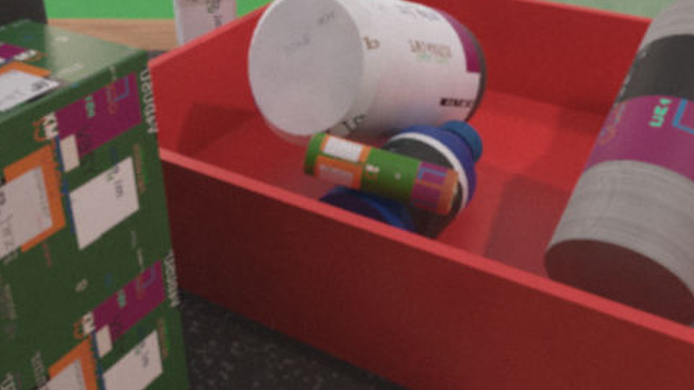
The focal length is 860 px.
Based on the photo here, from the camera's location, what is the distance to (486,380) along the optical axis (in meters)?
0.353

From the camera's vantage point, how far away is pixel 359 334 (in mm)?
382

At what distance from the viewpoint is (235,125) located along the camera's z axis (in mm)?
581

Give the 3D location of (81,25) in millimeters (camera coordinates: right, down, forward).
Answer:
(-242, -155, 766)

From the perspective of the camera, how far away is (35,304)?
0.254 m

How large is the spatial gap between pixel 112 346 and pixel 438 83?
0.827ft

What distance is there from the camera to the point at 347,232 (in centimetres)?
35.7

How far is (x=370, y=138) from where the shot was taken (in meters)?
0.464

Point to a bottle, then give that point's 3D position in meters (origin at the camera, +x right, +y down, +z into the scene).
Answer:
(680, 135), at (0.132, -0.024, 0.347)

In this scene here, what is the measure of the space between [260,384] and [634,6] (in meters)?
2.526

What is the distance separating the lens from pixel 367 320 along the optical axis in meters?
0.374

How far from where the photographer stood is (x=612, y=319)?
30.6 centimetres

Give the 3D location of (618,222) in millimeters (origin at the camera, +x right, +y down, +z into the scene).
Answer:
(102, 10, 329)

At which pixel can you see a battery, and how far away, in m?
[382,172], 0.394 m
